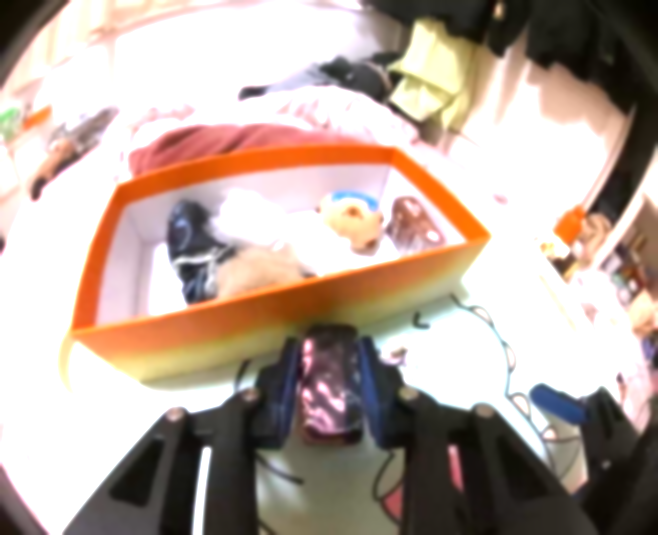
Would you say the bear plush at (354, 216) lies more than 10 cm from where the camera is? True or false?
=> true
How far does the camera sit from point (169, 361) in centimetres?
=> 10
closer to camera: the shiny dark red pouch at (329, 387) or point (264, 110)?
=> shiny dark red pouch at (329, 387)
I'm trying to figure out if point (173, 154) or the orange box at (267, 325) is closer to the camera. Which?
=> orange box at (267, 325)
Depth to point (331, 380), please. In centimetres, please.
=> 10
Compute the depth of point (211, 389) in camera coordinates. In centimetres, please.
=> 12
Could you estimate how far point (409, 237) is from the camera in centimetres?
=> 18
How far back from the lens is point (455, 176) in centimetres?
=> 75
